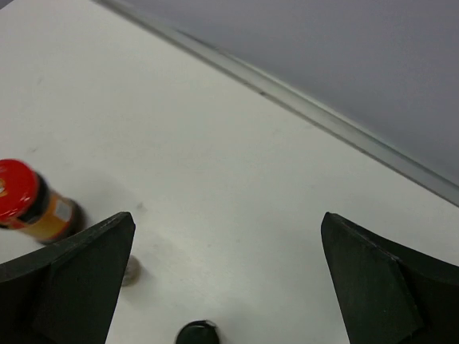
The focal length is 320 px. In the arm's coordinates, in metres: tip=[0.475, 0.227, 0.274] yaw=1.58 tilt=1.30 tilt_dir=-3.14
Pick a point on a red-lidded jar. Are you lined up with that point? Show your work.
Red-lidded jar: pixel (14, 199)
Going straight down, the gripper lands at: (222, 285)
Error right in the image ≈ -0.198 m
Error up in the image ≈ 0.061 m
Image right, in the arm's axes = (cos(yaw), sin(yaw)) = (cos(1.58), sin(1.58)) = (-0.009, 1.000)
Image up, in the arm's axes = (-sin(yaw), cos(yaw)) = (-1.000, -0.009)
Move = error right × image right + error up × image up = -0.198 × (-0.009, 1.000) + 0.061 × (-1.000, -0.009) = (-0.059, -0.199) m
Goal = tip + move = (0.475, 0.227) + (-0.059, -0.199) = (0.416, 0.028) m
Length of the move = √((-0.059)² + (-0.199)²) = 0.208 m
Lined up (within 0.02 m)? 0.208 ≥ 0.02, so no
